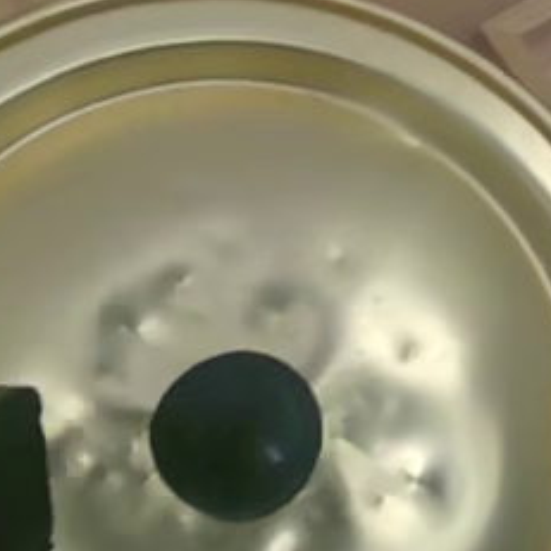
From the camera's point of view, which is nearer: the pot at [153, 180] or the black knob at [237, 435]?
The black knob is closest.
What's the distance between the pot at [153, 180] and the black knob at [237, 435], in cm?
About 5.8 cm, straight-line.
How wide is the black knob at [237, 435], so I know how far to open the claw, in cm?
roughly 2.5 cm
